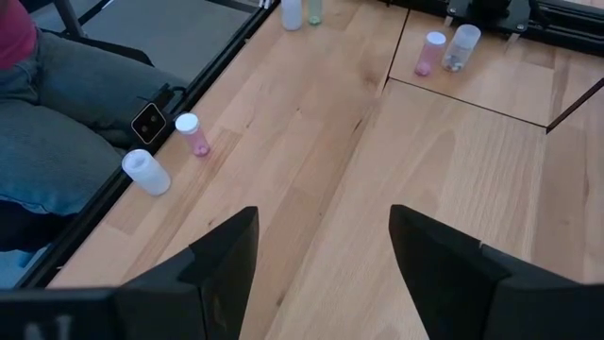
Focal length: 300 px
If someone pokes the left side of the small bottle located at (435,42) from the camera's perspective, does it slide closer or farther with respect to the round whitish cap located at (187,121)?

Farther

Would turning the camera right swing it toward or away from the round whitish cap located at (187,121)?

Away from

